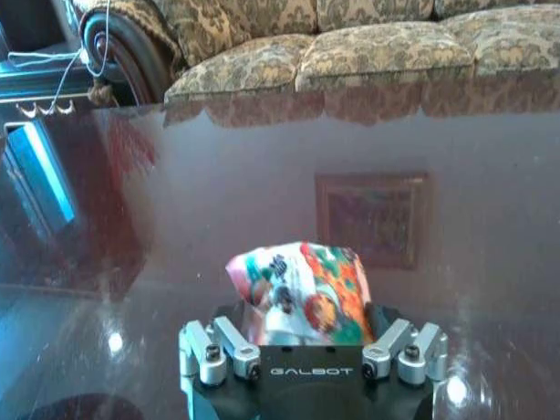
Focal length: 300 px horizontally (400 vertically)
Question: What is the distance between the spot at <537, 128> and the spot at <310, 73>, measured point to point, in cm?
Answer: 71.2 centimeters

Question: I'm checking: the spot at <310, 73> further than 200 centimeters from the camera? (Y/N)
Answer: N

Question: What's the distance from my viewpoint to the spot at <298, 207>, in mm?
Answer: 377 millimeters

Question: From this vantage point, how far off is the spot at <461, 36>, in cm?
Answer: 108.0 centimeters

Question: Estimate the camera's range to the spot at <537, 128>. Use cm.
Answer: 42.9 centimeters

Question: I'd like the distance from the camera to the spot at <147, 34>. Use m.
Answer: 1.182 meters

